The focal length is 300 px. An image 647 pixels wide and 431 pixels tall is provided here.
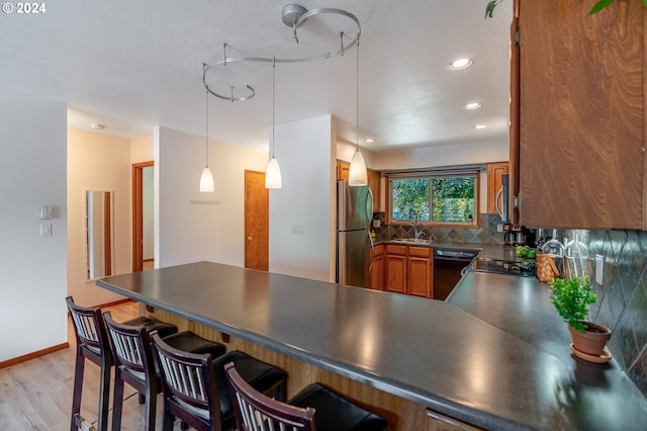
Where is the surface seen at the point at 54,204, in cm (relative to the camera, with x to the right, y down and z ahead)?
(-262, -10, 290)

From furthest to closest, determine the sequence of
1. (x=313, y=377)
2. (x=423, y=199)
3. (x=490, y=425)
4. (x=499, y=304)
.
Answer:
1. (x=423, y=199)
2. (x=499, y=304)
3. (x=313, y=377)
4. (x=490, y=425)

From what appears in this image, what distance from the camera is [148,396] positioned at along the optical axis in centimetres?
137

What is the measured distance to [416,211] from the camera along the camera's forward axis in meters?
5.29

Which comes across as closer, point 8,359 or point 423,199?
point 8,359

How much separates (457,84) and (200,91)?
2218 mm

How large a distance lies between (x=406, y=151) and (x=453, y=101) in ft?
7.07

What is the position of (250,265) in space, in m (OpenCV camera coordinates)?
(-1.22, 0.83, 4.98)

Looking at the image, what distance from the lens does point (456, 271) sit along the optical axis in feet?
14.3

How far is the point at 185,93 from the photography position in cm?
271

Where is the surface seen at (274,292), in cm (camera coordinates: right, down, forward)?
(-29, 46, 178)

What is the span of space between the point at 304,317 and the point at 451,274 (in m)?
3.60

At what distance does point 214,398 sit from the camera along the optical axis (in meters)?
1.10

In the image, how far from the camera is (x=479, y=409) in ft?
2.49

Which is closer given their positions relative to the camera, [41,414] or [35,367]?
[41,414]

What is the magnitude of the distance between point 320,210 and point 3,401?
2.91 meters

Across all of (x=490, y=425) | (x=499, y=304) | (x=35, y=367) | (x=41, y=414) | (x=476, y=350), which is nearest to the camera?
(x=490, y=425)

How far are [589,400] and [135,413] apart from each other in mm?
2503

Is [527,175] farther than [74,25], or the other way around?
[74,25]

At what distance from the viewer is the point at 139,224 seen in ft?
14.6

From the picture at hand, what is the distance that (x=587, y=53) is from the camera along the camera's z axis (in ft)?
2.59

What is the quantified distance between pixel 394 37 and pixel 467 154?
10.7 ft

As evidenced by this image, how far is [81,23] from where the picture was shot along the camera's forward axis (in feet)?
5.48
